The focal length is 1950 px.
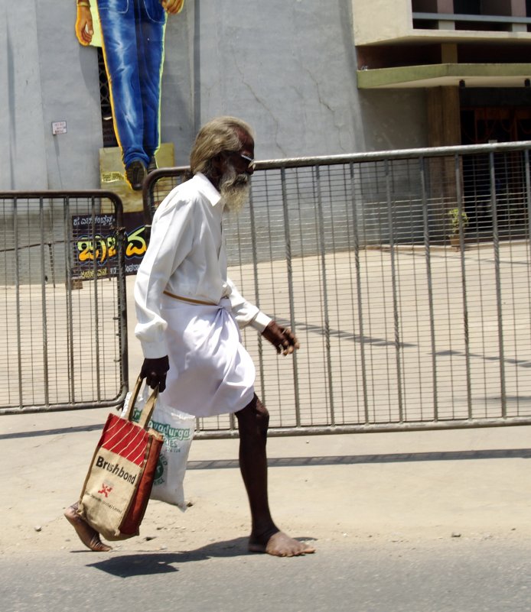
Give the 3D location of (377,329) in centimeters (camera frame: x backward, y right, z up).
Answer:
(-1431, 82, -17)

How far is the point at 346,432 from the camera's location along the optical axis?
11859 millimetres

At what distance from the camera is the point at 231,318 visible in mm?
8945

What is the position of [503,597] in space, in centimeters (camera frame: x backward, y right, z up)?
(-768, 94, -115)

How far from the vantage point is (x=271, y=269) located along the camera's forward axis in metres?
12.0

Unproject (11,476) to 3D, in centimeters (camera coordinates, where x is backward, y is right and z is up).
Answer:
(-1209, -157, -106)

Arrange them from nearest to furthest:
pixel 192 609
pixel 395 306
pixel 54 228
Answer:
pixel 192 609, pixel 395 306, pixel 54 228

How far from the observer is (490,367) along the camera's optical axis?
13.7 meters

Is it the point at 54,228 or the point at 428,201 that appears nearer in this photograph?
the point at 428,201

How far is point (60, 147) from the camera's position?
1479 inches

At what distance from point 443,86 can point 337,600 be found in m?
36.5

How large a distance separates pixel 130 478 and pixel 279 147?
107ft

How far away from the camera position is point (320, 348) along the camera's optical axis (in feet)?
55.0

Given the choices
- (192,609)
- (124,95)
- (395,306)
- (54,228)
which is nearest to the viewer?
(192,609)

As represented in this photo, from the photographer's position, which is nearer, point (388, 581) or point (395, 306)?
point (388, 581)

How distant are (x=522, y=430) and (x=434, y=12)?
29315mm

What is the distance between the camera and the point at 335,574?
8.34 metres

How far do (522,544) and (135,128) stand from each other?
2951 centimetres

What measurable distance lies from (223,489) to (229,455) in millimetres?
1455

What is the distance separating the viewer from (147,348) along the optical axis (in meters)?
8.15

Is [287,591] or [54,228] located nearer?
[287,591]

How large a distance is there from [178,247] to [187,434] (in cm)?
88

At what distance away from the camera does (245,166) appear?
8.76 meters
